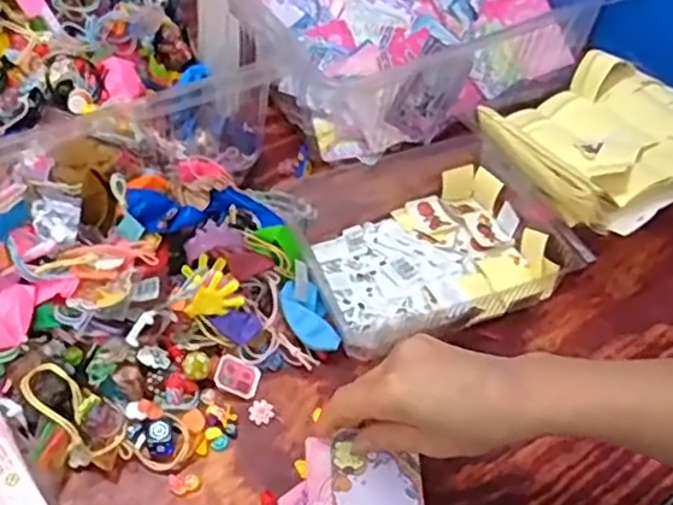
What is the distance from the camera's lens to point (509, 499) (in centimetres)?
49.3

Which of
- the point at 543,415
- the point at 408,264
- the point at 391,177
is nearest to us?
the point at 543,415

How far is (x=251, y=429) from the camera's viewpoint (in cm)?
50.7

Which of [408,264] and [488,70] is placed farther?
[488,70]

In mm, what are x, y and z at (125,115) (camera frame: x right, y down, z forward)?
(-177, -115, 582)

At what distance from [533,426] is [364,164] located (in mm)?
335

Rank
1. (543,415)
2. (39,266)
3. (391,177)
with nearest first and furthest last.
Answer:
(543,415) < (39,266) < (391,177)

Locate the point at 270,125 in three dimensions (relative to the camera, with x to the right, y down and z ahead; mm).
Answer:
(-68, -127, 714)

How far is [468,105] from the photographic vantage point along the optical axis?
696 mm

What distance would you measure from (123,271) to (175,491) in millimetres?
164

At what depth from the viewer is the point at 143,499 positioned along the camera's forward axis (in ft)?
1.546

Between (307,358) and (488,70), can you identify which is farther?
(488,70)

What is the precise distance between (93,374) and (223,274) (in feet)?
0.391

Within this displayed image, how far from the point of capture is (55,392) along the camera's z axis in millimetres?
469

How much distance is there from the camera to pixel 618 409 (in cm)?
40.1

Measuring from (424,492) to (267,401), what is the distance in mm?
126

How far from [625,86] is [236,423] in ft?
1.500

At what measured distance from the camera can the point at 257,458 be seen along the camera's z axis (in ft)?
1.625

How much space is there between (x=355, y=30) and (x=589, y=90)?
226mm

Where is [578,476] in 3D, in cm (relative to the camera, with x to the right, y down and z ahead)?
(16.6, 15.5, 50.5)

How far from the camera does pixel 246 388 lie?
20.64 inches

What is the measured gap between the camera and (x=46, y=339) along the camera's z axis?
49.0cm

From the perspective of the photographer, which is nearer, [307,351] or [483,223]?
[307,351]
